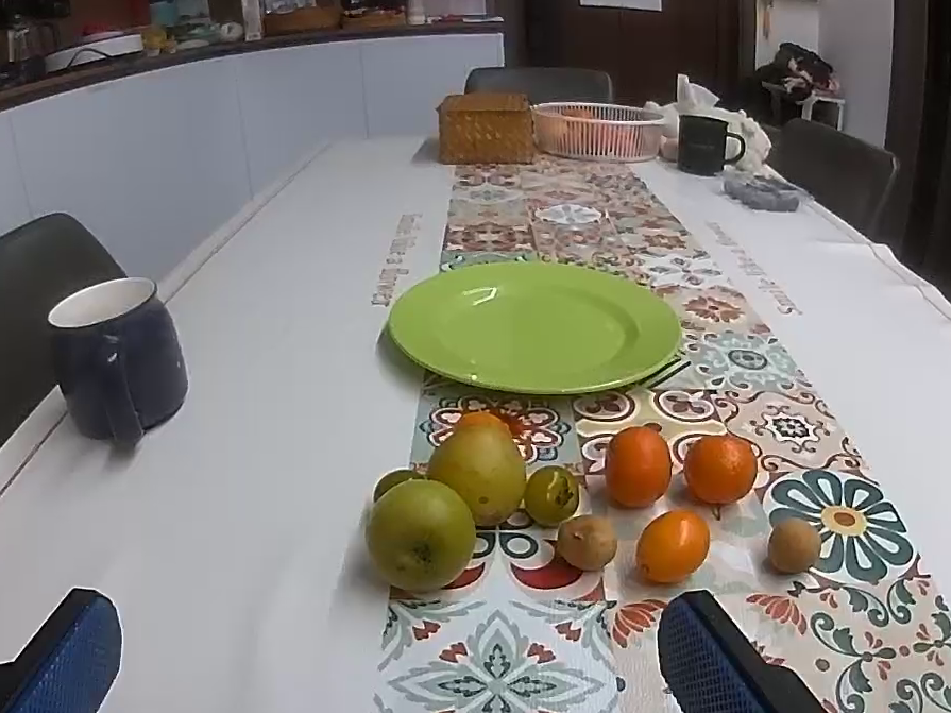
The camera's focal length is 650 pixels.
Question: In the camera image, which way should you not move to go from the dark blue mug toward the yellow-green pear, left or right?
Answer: Left.

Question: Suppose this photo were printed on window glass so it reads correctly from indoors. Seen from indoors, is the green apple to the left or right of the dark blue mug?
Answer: Right.

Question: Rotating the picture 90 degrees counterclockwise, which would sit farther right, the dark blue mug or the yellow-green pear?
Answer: The yellow-green pear.

